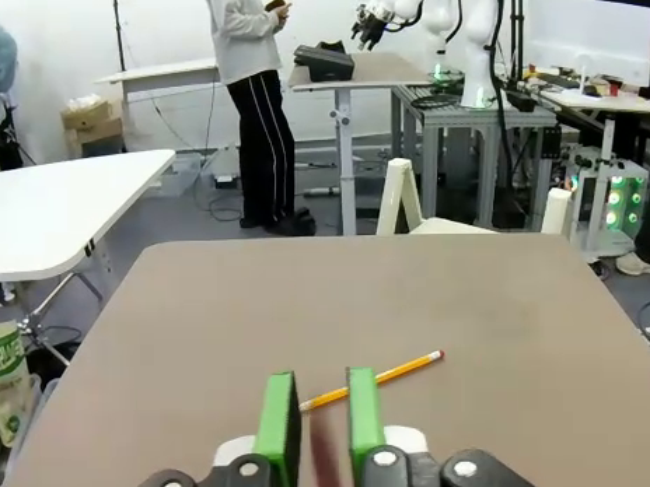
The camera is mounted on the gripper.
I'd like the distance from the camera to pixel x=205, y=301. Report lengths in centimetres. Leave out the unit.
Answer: 56.4
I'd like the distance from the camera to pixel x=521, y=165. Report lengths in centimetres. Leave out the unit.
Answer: 261.8
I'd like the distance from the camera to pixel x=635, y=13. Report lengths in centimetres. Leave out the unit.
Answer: 179.6
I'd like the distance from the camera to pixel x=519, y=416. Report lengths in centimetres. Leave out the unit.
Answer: 38.5
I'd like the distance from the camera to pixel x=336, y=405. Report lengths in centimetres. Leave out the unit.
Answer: 41.1
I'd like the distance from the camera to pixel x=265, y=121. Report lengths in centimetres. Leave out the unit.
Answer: 240.4
